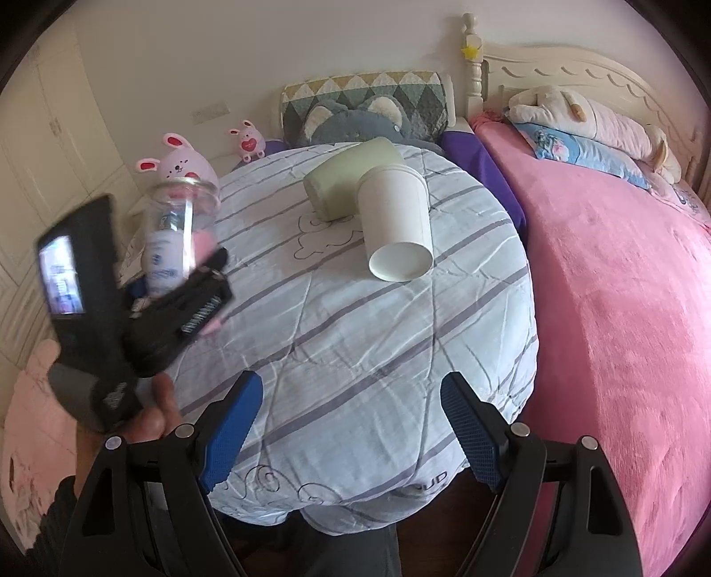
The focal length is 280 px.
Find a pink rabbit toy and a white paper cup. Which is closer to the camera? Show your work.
Pink rabbit toy: pixel (253, 145), depth: about 85.2 cm
White paper cup: pixel (391, 193), depth: about 21.8 cm
Depths: 21.8 < 85.2
Answer: white paper cup
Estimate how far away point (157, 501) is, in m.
0.128
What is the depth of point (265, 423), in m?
0.175
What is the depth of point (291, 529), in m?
0.283
